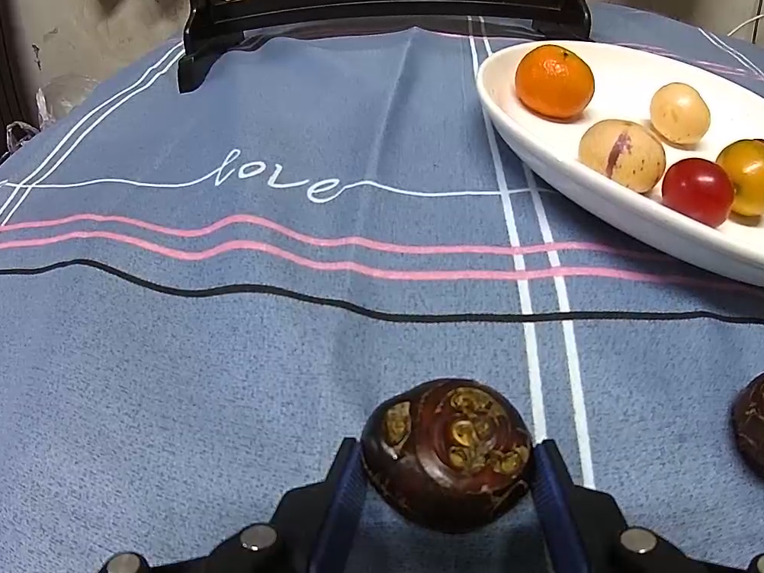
Q: the dark brown round fruit at pixel [448, 447] broader than 9.9 cm
A: nope
Q: Could you estimate how far the blue cloth is from the camera? Round it.
A: around 20 cm
